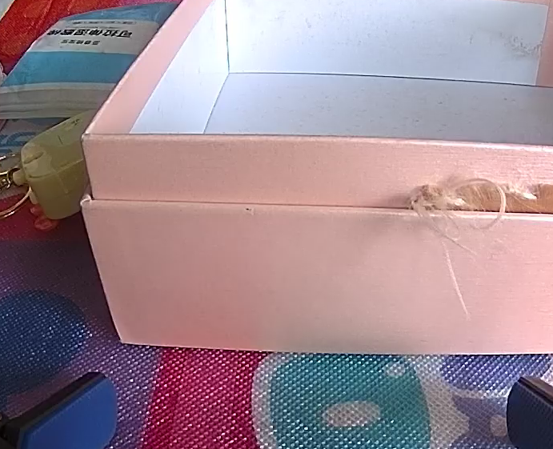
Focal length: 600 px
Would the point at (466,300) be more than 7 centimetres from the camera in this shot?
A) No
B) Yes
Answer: B
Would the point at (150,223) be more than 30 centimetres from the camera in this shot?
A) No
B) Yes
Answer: A
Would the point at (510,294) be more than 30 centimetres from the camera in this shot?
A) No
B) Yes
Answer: A
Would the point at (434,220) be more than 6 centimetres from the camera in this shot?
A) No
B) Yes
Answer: B
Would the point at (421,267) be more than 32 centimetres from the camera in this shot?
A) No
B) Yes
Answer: A
